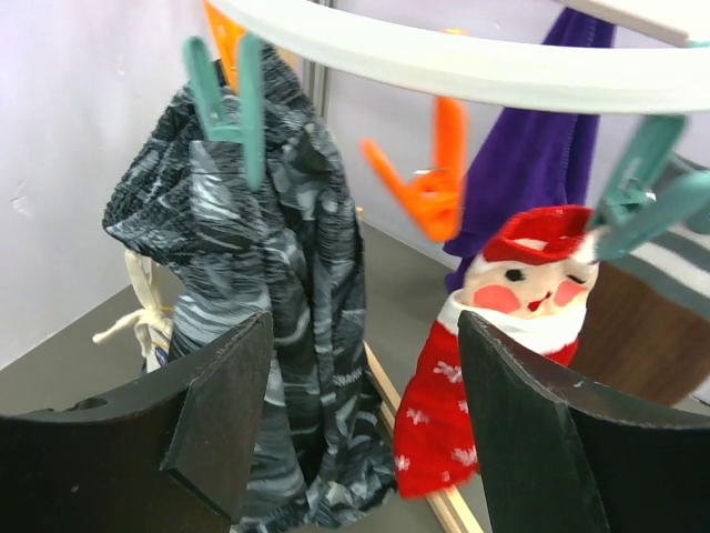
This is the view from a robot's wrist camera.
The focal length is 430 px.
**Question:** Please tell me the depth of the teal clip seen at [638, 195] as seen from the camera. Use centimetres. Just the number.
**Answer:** 15.7

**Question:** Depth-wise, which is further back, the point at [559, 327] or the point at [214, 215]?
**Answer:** point at [559, 327]

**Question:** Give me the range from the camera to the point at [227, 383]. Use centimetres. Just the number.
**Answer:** 10.3

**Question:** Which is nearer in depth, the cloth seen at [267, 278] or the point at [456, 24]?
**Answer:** cloth seen at [267, 278]

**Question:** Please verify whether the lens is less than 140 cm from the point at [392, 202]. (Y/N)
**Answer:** Y

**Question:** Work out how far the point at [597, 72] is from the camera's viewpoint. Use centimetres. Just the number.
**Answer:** 11.1

